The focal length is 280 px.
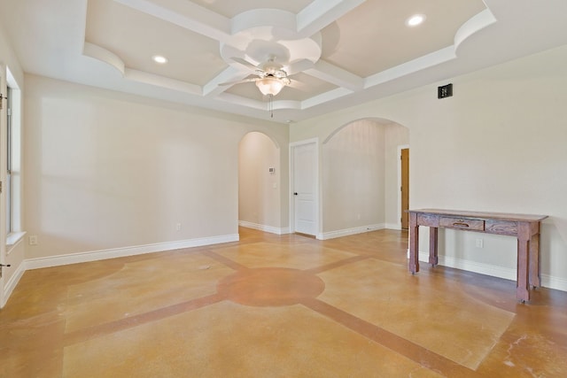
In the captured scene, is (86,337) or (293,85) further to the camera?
(293,85)

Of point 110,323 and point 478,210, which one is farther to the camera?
point 478,210

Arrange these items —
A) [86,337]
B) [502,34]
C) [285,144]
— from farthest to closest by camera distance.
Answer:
[285,144] → [502,34] → [86,337]

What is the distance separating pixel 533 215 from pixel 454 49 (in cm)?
208

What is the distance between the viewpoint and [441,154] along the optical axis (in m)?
4.00

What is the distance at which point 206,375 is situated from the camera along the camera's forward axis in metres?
1.68

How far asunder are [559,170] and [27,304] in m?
5.61

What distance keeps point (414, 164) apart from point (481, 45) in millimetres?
1775

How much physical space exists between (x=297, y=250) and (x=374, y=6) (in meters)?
3.71

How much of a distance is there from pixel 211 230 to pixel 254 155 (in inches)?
105

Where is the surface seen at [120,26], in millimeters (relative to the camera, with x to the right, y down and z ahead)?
(-1687, -1692, 2908)

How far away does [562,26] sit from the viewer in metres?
2.61

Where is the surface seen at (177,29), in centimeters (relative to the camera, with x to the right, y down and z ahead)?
(-112, -169, 296)

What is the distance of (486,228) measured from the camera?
9.86ft

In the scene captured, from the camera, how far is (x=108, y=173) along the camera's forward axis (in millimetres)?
4363

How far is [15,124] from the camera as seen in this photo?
3.53 metres

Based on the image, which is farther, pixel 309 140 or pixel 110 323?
pixel 309 140

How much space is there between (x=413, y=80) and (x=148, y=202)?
455 cm

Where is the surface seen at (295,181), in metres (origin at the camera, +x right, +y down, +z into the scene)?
(0.29, -0.19, 6.71)

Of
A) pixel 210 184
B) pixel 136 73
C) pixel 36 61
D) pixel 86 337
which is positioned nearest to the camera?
pixel 86 337

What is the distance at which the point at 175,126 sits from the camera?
16.5 ft

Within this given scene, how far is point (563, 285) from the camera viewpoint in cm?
302

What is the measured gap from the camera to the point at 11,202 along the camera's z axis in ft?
11.6
